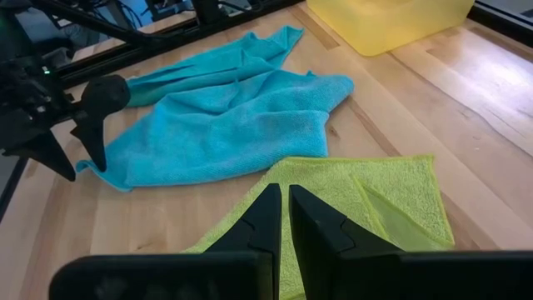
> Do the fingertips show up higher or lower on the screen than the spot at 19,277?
Higher.
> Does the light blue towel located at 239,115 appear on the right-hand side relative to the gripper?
No.
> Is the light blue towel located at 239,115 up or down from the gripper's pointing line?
Down.
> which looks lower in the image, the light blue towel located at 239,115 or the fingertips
The fingertips.
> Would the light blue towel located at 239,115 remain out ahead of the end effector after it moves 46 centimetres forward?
No.
